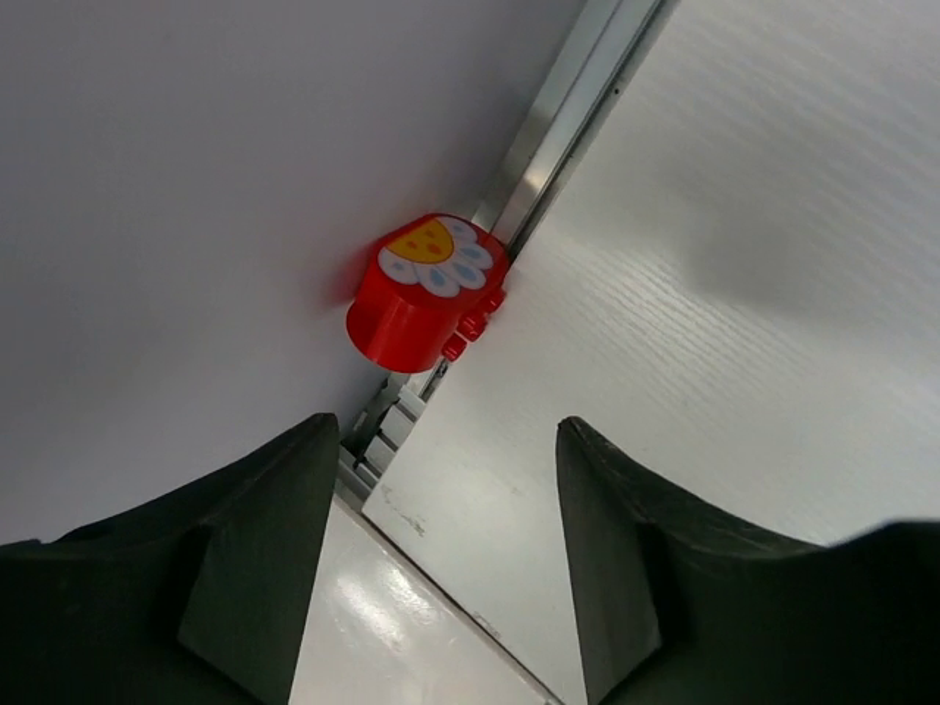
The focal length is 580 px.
the red round brick at x=426, y=294 distance from viewpoint (cm) = 19
